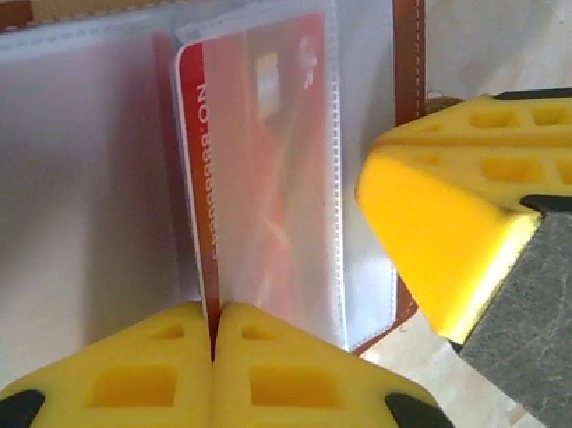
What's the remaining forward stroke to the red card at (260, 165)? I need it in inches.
1.0 inches
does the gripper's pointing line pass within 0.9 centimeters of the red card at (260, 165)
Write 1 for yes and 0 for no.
0
